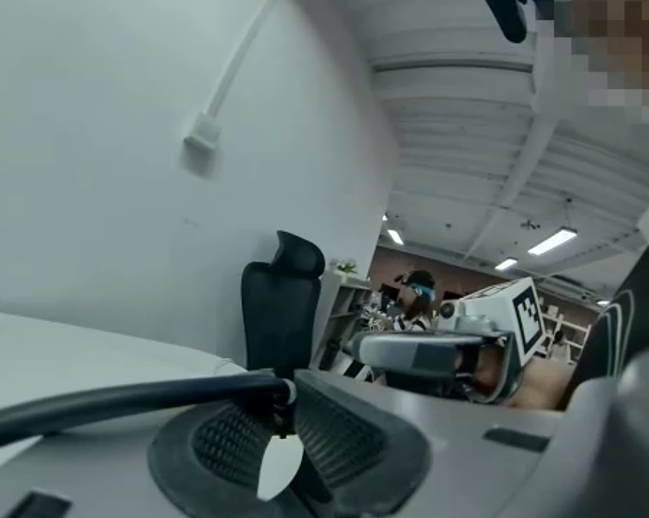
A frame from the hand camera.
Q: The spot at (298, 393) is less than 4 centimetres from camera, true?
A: no
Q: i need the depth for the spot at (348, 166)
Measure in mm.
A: 1391 millimetres
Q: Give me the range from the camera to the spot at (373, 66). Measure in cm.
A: 140.8 centimetres
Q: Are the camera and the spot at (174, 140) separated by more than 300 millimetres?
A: yes
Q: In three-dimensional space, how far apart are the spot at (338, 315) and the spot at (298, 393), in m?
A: 1.504 metres
